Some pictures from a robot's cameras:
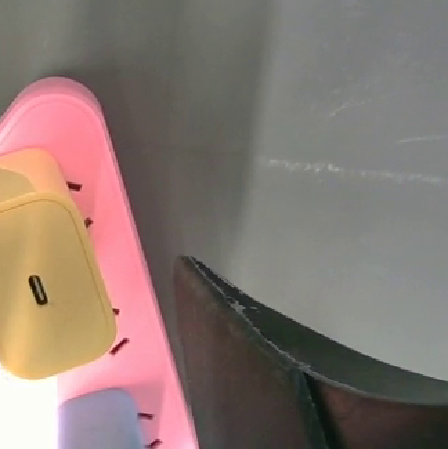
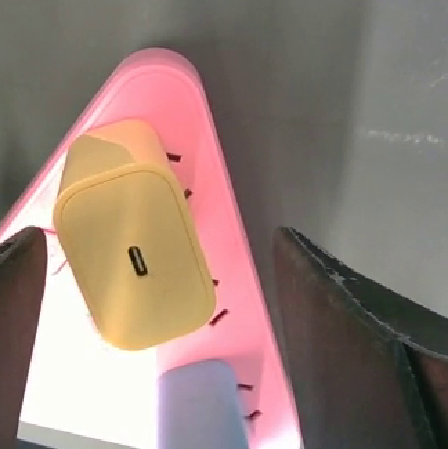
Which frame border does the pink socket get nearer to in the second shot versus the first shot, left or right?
Right.

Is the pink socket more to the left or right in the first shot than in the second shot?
Left.

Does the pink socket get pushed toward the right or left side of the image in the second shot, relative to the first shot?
Right.

